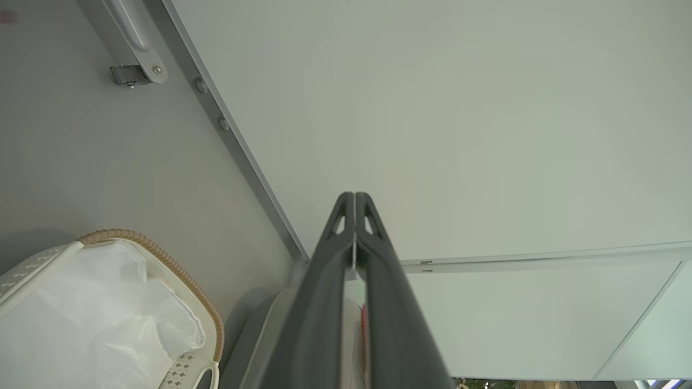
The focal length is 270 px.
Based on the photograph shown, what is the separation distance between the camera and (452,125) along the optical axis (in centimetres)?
55.8

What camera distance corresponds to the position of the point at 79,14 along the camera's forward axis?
406 mm

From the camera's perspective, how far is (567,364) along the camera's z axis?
3.557 feet

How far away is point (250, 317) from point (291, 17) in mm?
721

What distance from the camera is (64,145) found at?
1.223 feet

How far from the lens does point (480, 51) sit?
18.32 inches

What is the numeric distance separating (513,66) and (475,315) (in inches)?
34.27

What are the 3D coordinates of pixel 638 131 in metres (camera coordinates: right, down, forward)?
(0.573, -0.108, 0.486)

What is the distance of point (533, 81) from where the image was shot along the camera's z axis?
0.477 metres

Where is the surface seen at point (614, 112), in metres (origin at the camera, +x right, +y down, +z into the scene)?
(0.512, -0.140, 0.477)

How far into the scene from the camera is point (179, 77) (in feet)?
1.937

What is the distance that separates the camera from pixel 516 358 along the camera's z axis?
3.605 feet

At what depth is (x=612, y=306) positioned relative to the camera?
816mm

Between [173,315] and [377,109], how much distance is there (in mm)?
536

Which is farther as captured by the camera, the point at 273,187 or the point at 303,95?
the point at 273,187

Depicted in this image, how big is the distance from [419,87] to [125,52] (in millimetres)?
574

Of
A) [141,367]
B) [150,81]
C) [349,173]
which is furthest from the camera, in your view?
[349,173]

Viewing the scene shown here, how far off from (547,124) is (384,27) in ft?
1.233

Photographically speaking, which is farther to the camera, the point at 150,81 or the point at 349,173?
the point at 349,173

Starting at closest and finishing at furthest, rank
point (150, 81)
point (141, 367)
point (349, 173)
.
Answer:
point (141, 367) < point (150, 81) < point (349, 173)

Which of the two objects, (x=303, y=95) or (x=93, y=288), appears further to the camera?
(x=303, y=95)

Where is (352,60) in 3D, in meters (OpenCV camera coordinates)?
(0.012, -0.248, 0.515)

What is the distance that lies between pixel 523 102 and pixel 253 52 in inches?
21.63
